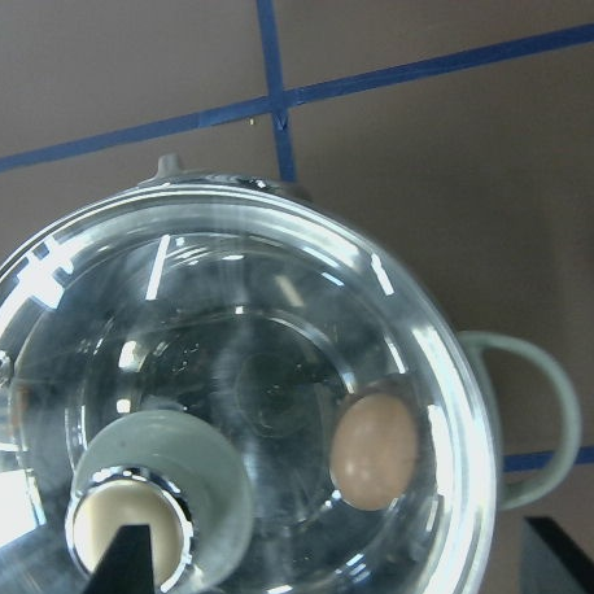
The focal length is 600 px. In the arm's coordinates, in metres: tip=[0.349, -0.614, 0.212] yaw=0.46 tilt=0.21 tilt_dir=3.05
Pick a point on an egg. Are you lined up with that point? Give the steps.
Egg: pixel (374, 457)
Spot straight below the gripper: (361, 438)
Error right in the image ≈ 0.006 m
Error up in the image ≈ -0.008 m
Image right, in the arm's axes = (cos(yaw), sin(yaw)) = (cos(0.46), sin(0.46)) = (0.896, 0.444)
Image up, in the arm's axes = (-sin(yaw), cos(yaw)) = (-0.444, 0.896)
Move = error right × image right + error up × image up = 0.006 × (0.896, 0.444) + (-0.008) × (-0.444, 0.896) = (0.009, -0.005) m
Goal = tip + move = (0.349, -0.614) + (0.009, -0.005) = (0.358, -0.619) m
Distance to move = √(0.009² + (-0.005)²) = 0.010 m
Lined up (within 0.02 m)? 0.010 < 0.02, so yes
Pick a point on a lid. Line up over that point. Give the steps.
Lid: pixel (284, 383)
Spot straight below the gripper: (361, 438)
Error right in the image ≈ -0.040 m
Error up in the image ≈ 0.024 m
Image right, in the arm's axes = (cos(yaw), sin(yaw)) = (cos(0.46), sin(0.46)) = (0.896, 0.444)
Image up, in the arm's axes = (-sin(yaw), cos(yaw)) = (-0.444, 0.896)
Move = error right × image right + error up × image up = -0.040 × (0.896, 0.444) + 0.024 × (-0.444, 0.896) = (-0.046, 0.004) m
Goal = tip + move = (0.349, -0.614) + (-0.046, 0.004) = (0.303, -0.610) m
Distance to move = √((-0.046)² + 0.004²) = 0.046 m
Lined up before the move (within 0.02 m)? 0.046 ≥ 0.02, so no
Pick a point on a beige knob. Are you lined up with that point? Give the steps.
Beige knob: pixel (114, 505)
Spot straight below the gripper: (361, 438)
Error right in the image ≈ -0.069 m
Error up in the image ≈ 0.000 m
Image right, in the arm's axes = (cos(yaw), sin(yaw)) = (cos(0.46), sin(0.46)) = (0.896, 0.444)
Image up, in the arm's axes = (-sin(yaw), cos(yaw)) = (-0.444, 0.896)
Move = error right × image right + error up × image up = -0.069 × (0.896, 0.444) + 0.000 × (-0.444, 0.896) = (-0.062, -0.031) m
Goal = tip + move = (0.349, -0.614) + (-0.062, -0.031) = (0.287, -0.645) m
Distance to move = √((-0.062)² + (-0.031)²) = 0.069 m
Lined up (within 0.02 m)? 0.069 ≥ 0.02, so no
